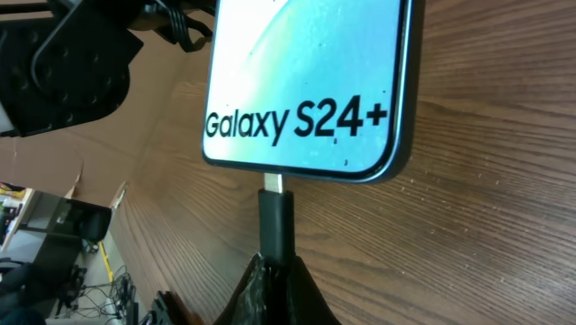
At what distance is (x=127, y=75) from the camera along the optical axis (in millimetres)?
176

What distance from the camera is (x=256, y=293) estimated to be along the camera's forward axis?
6.7 cm

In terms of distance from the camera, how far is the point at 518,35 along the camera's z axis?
25.3cm

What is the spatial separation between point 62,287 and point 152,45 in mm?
3774

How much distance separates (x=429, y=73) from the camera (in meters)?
0.30

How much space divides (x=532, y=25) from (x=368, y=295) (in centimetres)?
27.0

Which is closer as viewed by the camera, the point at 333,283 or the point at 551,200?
the point at 551,200

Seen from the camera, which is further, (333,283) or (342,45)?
(333,283)

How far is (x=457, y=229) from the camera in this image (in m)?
0.23

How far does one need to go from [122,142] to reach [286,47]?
0.79 m

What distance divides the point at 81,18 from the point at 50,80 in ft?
0.12

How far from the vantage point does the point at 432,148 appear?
0.27 meters

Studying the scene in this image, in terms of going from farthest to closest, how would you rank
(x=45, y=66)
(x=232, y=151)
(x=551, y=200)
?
1. (x=551, y=200)
2. (x=45, y=66)
3. (x=232, y=151)

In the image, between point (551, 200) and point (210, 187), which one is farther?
point (210, 187)

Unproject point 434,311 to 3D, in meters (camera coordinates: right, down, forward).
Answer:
(0.112, 0.114, 0.224)

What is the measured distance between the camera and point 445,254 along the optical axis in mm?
233

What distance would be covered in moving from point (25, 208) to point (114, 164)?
3.45 metres

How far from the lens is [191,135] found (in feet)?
2.04

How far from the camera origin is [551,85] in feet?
0.74

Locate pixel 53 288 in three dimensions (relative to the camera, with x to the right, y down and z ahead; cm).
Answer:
(-262.2, 140.0, 323.8)

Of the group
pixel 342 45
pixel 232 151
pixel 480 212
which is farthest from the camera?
pixel 480 212

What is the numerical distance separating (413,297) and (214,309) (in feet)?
0.87

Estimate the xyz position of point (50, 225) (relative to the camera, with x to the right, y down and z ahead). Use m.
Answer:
(-2.728, 0.720, 3.327)
